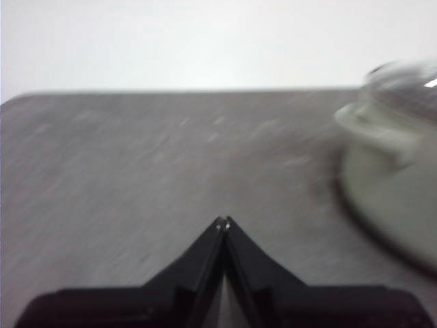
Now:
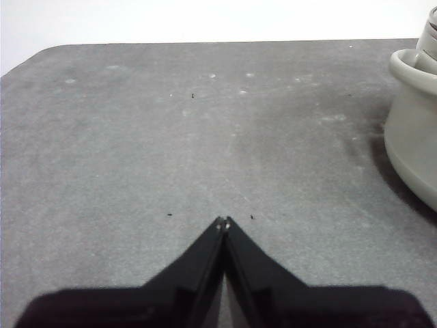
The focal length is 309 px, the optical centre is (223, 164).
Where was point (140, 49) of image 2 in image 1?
[112, 97]
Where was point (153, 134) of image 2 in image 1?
[128, 179]
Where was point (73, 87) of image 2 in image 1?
[44, 133]
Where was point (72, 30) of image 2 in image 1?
[43, 78]
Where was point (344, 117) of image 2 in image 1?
[306, 161]
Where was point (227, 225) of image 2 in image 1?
on the gripper
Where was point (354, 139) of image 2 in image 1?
[315, 181]
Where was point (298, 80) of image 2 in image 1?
[262, 126]
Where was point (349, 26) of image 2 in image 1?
[306, 79]
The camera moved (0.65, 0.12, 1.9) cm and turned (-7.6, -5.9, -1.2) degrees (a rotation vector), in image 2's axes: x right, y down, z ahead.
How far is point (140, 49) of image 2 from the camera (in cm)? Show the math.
Match in image 1: (112, 97)
Lens distortion: small
Without the rotation = (112, 97) rotated by (7.6, 5.9, 1.2) degrees = (145, 53)
Shift in x = 145 - 140 = 5 px, too small to triangulate
Depth by eye ~ 66.0 cm
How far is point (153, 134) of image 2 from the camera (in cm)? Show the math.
Match in image 1: (128, 179)
Lens distortion: small
Without the rotation = (128, 179) rotated by (7.6, 5.9, 1.2) degrees = (162, 136)
Shift in x = 162 - 153 = 9 px, too small to triangulate
Depth by eye ~ 38.1 cm
